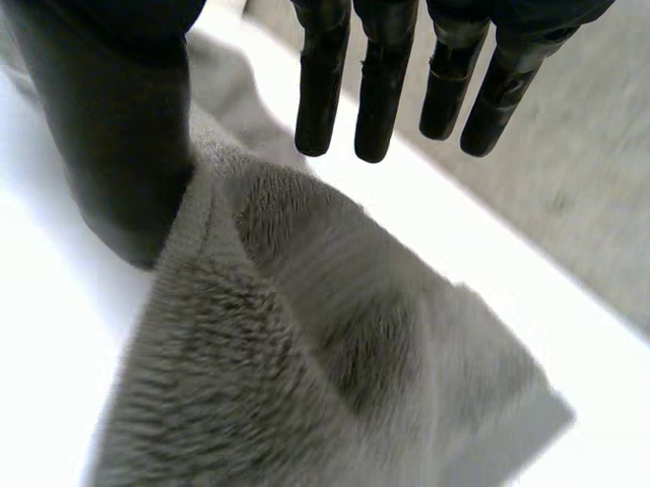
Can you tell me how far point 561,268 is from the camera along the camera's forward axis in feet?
1.929

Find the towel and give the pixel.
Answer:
(306, 346)

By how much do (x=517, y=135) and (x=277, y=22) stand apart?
1.866ft

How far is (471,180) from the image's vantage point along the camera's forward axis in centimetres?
65.5

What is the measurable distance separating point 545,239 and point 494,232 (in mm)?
88

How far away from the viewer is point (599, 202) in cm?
54.8

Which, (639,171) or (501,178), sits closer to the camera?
(639,171)

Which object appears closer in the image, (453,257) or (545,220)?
(453,257)

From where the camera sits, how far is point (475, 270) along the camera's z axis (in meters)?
0.468

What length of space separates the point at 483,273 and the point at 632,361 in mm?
207

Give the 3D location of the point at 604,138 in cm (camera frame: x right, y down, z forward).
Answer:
(38.1, -13.7, 53.3)

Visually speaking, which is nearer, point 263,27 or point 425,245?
point 425,245

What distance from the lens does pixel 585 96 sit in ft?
1.766

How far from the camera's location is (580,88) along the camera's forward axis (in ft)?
1.772

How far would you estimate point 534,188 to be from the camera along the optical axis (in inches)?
23.49

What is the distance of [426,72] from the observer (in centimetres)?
67.5

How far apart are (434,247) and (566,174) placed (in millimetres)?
261

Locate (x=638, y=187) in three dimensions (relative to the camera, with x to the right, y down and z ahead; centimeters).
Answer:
(41.5, -6.9, 51.8)
